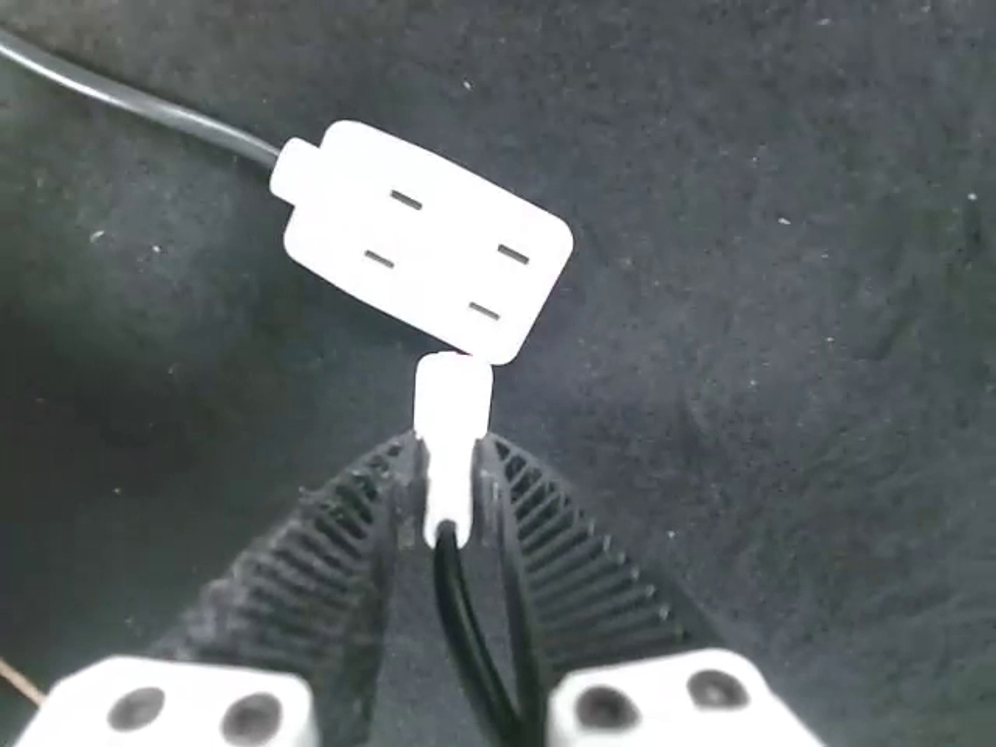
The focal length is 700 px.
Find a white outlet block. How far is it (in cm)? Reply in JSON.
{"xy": [417, 249], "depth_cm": 13.1}
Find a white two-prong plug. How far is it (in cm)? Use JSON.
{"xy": [452, 428], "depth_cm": 13.3}
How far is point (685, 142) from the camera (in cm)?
13.9
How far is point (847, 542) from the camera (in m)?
0.166
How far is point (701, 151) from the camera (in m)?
0.139
